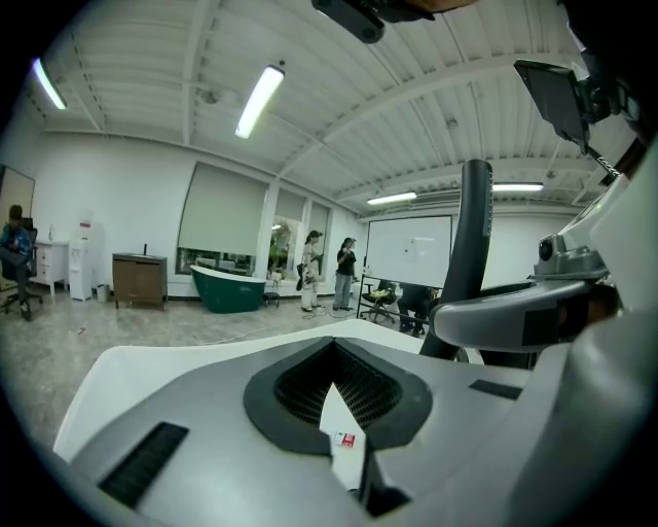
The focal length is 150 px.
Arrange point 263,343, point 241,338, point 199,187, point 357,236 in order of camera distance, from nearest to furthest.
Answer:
point 263,343
point 241,338
point 199,187
point 357,236

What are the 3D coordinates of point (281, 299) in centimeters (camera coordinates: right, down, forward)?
(-111.9, 83.2, 333.5)

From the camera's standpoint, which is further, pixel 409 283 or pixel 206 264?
pixel 206 264

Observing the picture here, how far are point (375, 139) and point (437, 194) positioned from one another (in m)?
1.89

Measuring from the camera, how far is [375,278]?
2.18m

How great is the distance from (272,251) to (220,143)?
2.36m

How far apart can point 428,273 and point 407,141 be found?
6.275 feet

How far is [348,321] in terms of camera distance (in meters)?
1.06

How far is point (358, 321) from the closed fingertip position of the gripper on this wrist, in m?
1.08

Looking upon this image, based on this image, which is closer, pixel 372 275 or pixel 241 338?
pixel 241 338

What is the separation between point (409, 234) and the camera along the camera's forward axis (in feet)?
6.24

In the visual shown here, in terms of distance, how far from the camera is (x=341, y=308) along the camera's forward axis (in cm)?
323.6

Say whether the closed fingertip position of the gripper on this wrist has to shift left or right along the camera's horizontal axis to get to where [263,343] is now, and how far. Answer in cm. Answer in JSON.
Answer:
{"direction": "left", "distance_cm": 31.6}

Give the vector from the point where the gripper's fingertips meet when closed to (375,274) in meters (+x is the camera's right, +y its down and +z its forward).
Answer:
(0.632, 0.126, 2.072)

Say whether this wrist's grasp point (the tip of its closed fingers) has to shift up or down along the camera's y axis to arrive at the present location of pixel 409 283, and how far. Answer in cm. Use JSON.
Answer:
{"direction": "down", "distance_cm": 22.2}

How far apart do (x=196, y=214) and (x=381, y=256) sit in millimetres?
3185

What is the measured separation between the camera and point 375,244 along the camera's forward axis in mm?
2236

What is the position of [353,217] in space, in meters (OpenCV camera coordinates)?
(0.690, -1.394, 4.769)

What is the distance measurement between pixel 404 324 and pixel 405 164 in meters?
2.78

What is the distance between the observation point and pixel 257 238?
9.998 feet

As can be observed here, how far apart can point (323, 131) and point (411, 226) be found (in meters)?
1.85

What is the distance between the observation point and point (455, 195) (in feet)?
8.55

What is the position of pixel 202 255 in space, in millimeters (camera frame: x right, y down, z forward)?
(-2346, -110, 2349)

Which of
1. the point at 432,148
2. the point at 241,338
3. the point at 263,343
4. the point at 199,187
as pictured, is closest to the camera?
the point at 263,343

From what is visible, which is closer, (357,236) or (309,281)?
(309,281)

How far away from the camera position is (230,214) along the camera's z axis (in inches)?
102.83

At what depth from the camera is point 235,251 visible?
277.4 centimetres
